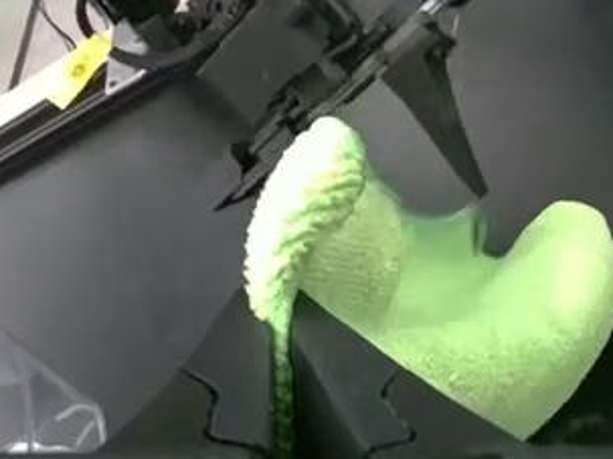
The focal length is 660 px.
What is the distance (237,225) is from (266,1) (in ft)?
0.750

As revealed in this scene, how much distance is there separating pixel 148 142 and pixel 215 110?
0.238 feet

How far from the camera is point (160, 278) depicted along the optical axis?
482mm

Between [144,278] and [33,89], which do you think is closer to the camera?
[144,278]

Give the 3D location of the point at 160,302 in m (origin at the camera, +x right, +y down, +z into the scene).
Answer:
(-0.106, 0.053, 0.467)

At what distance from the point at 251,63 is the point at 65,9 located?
340.0cm

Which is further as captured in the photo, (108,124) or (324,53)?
(108,124)

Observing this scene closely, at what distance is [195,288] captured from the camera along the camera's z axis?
459 mm

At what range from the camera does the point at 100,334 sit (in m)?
0.477

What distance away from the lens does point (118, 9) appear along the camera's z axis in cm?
59.2

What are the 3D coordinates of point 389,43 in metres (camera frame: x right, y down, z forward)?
(0.036, -0.083, 0.296)

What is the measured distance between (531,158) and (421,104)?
117mm

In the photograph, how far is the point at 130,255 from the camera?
0.512m

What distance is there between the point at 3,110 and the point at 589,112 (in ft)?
2.210

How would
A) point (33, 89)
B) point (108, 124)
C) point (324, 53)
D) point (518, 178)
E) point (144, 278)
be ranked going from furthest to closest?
point (33, 89), point (108, 124), point (144, 278), point (518, 178), point (324, 53)

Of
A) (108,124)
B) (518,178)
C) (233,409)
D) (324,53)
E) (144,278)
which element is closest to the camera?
(233,409)

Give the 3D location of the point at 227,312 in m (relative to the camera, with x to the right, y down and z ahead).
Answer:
(-0.012, 0.012, 0.094)

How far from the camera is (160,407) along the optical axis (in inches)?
2.57

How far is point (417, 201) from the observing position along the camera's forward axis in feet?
1.360

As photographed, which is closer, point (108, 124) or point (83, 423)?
point (83, 423)

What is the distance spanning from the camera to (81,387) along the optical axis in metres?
0.457

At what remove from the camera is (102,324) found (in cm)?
48.3

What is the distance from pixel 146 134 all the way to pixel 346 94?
1.099ft
